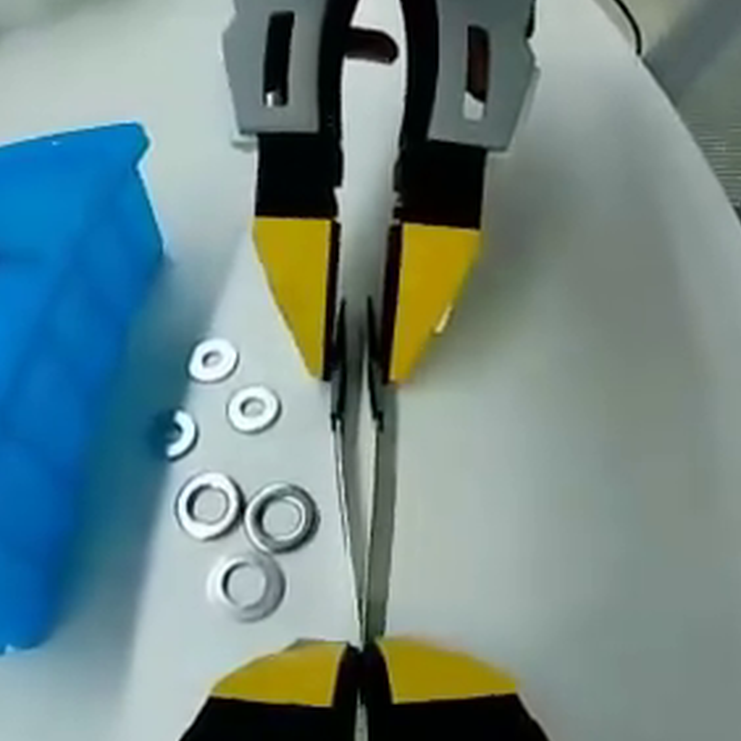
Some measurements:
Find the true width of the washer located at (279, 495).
About 1.9cm.
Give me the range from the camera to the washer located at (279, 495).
The depth is 14.6cm.
